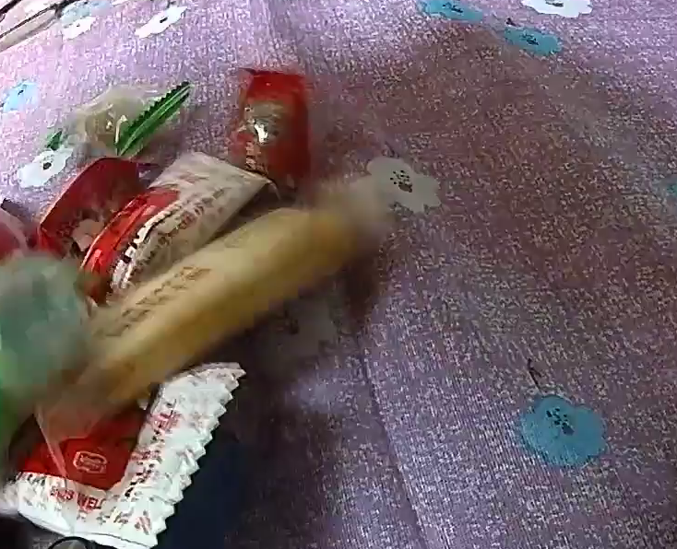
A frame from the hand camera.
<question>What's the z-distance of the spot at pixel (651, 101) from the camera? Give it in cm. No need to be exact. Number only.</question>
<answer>16</answer>
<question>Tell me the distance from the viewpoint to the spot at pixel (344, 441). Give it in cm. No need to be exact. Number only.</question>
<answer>12</answer>
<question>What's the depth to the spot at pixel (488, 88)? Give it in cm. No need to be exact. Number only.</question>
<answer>17</answer>
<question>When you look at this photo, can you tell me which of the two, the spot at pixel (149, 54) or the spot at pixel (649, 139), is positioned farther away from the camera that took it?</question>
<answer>spot at pixel (149, 54)</answer>
